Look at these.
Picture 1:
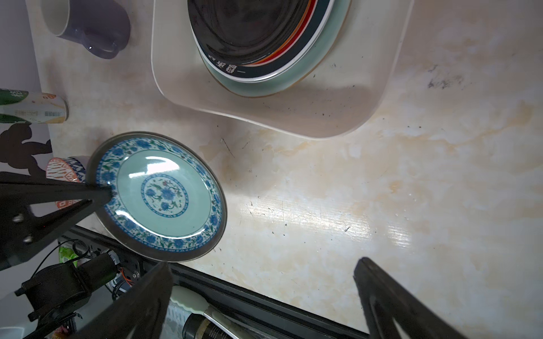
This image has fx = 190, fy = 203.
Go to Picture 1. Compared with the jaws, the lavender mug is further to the left in the image.
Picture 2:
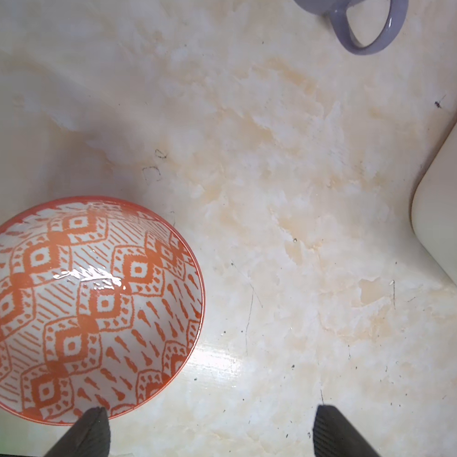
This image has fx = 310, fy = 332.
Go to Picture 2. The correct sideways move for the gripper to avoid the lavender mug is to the left.
